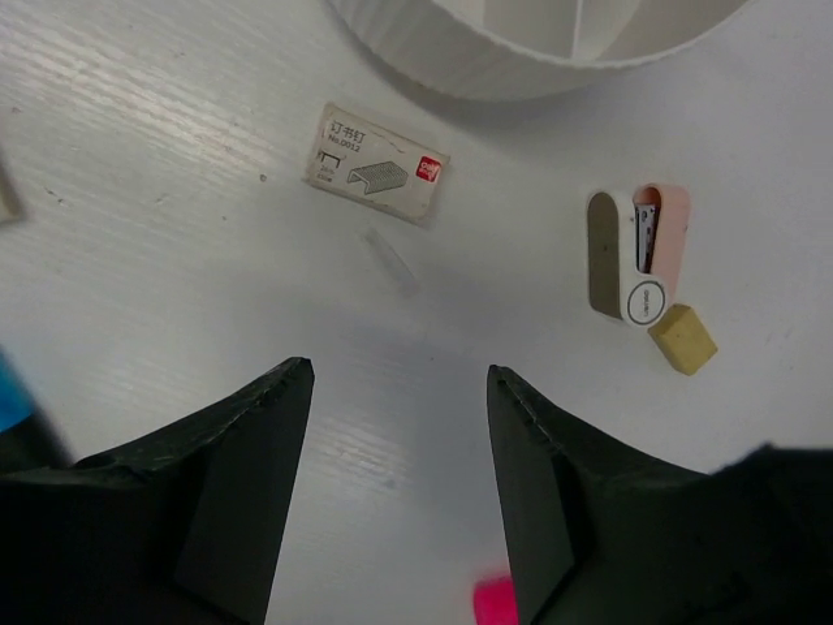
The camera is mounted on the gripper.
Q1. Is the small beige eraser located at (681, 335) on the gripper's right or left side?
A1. Hmm, right.

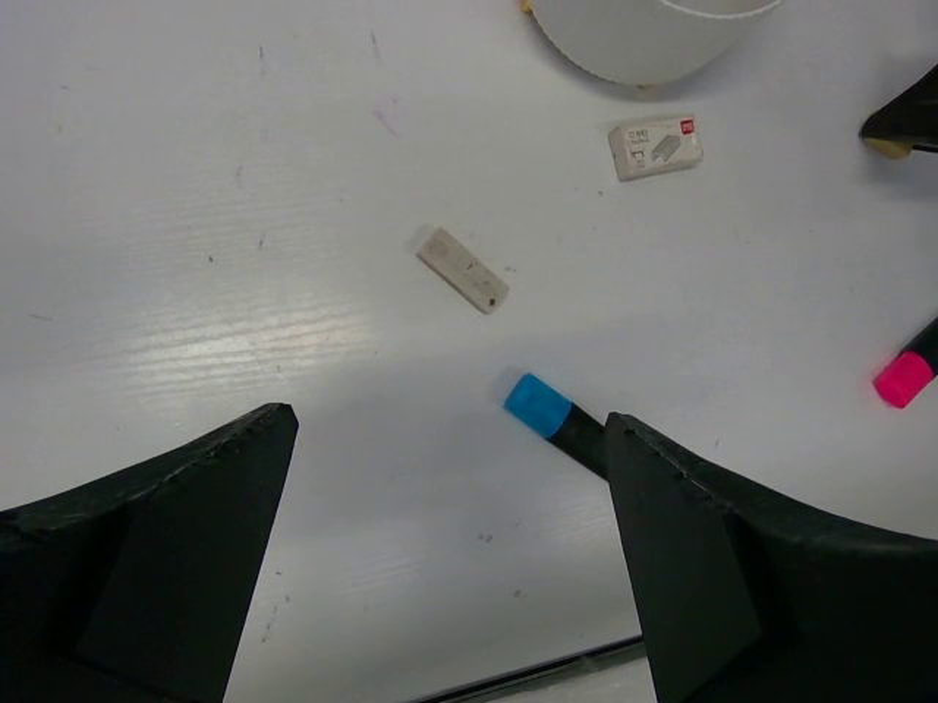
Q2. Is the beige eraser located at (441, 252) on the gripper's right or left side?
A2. Hmm, left.

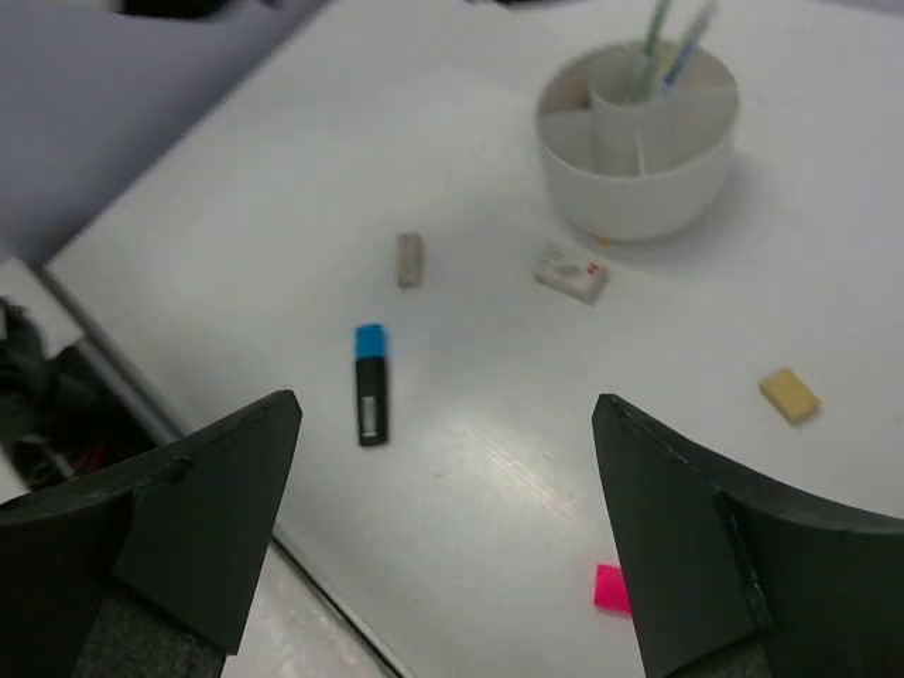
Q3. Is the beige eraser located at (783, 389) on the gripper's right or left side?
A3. Hmm, right.

